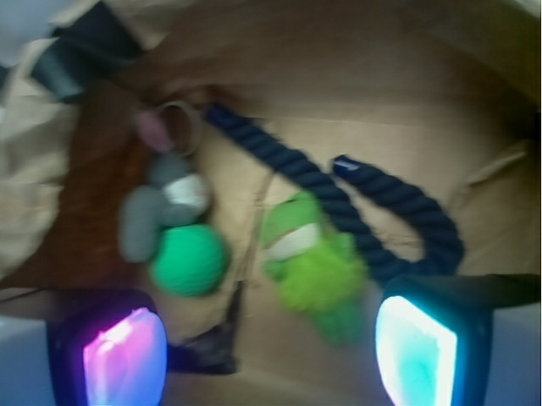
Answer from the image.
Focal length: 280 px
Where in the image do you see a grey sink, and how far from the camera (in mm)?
I can't find the grey sink in this picture.
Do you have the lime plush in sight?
yes
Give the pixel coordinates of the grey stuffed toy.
157,207
